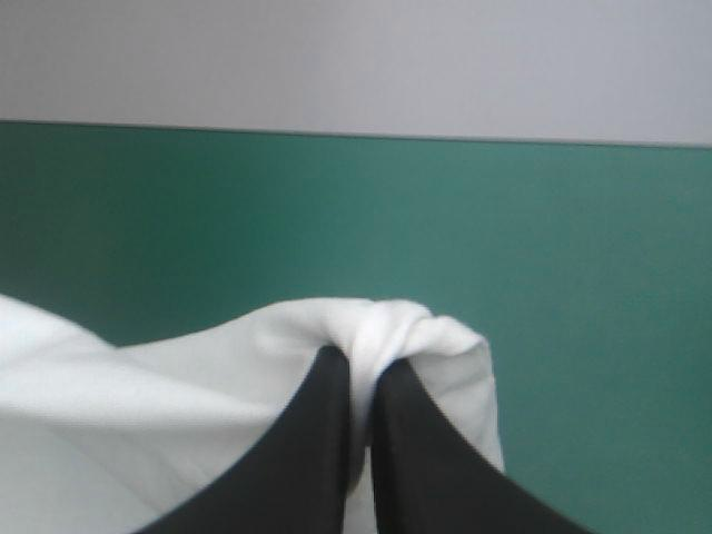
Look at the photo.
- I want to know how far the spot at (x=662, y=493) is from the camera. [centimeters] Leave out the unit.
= 32.4
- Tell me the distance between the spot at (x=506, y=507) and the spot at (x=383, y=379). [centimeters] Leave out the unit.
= 3.9
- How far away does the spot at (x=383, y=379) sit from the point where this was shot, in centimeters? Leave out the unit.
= 10.1
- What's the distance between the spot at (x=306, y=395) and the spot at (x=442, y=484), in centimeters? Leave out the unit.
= 3.2
